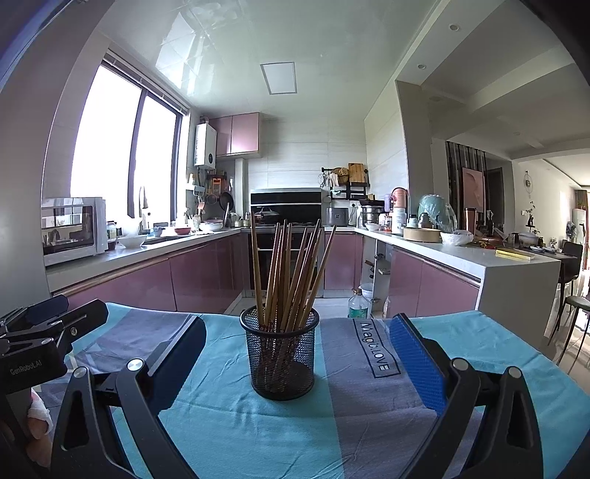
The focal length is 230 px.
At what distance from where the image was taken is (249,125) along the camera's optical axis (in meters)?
2.428

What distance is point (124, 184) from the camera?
1.352m

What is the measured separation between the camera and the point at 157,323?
37.5 cm

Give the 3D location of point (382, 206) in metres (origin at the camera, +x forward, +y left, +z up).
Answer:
(1.979, -0.806, 0.457)

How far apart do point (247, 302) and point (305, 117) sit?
242.2 cm

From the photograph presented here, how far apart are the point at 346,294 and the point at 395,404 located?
91.27 inches

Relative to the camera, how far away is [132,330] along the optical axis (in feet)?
1.101

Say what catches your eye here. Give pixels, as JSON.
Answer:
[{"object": "mesh holder", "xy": [282, 356]}]

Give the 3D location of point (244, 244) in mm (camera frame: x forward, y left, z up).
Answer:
(2418, 568, 114)

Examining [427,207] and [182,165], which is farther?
[182,165]

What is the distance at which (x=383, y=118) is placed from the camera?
1904 millimetres

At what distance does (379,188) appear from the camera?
2285mm

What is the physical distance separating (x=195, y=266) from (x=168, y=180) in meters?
1.309

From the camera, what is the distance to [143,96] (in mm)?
1280

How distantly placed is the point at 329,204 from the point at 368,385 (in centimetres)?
266.1

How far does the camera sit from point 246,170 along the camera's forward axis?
9.077 ft

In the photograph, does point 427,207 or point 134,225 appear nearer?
point 134,225

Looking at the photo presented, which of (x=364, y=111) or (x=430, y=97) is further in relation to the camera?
(x=364, y=111)
